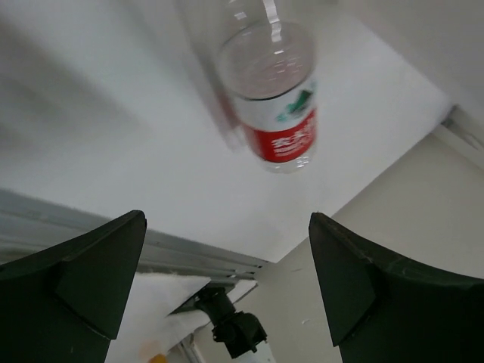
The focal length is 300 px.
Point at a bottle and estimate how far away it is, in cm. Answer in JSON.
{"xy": [266, 60], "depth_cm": 16.6}
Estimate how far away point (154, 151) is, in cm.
23.8
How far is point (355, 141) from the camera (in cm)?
51.7
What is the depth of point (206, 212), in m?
0.37
